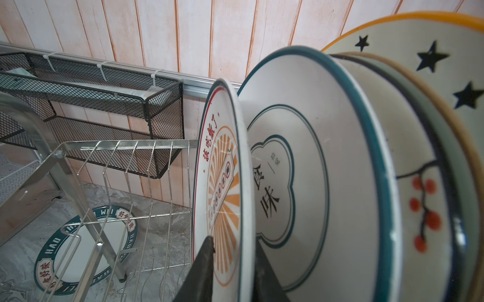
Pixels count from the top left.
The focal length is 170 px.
- To centre the star plate at <419, 52> in the frame, would a right or left pan of the camera help?
- Right.
- Is the star plate at <419, 52> neither right of the centre nor in the exact middle of the photo?
- No.
